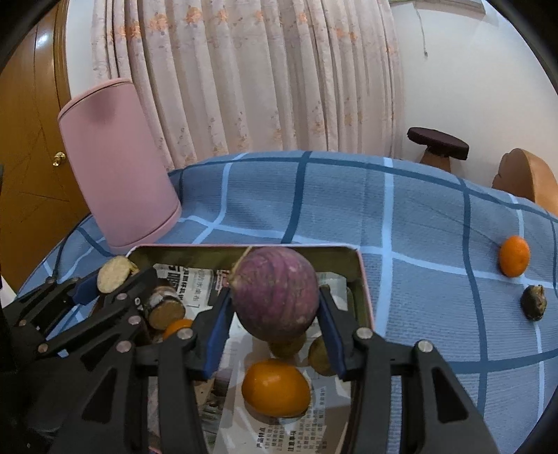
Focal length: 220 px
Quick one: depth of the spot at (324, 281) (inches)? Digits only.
6.8
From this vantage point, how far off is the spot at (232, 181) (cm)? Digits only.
27.8
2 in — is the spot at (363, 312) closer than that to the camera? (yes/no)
No
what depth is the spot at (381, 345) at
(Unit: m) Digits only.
0.064
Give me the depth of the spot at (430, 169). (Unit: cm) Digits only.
19.8
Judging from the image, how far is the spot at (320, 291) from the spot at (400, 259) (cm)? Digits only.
12.4
